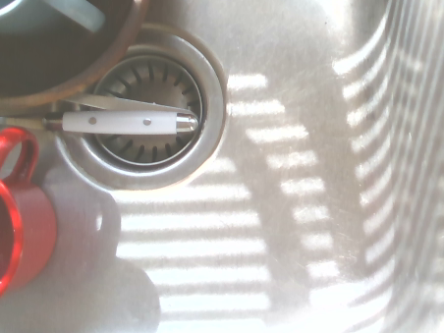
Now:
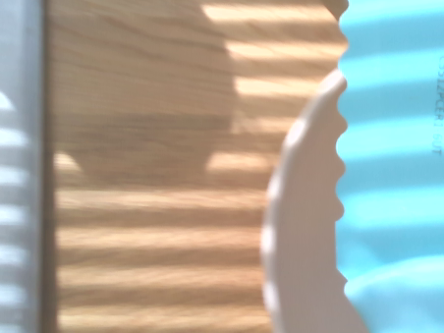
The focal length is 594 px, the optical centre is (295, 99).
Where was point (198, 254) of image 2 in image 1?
out of view
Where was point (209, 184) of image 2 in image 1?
out of view
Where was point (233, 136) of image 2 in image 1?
out of view
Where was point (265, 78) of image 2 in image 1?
out of view
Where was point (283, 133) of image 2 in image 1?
out of view
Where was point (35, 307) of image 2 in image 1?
out of view
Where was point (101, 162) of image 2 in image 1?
out of view
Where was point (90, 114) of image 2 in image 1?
out of view
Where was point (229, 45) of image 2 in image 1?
out of view
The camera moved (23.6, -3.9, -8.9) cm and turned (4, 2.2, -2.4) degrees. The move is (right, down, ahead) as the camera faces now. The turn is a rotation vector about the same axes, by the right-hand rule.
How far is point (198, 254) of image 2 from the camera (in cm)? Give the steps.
Same point in image 1: out of view, so can't triangulate
Estimated depth ≈ 31.3 cm
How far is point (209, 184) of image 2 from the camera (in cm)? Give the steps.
Same point in image 1: out of view, so can't triangulate
Estimated depth ≈ 31.7 cm
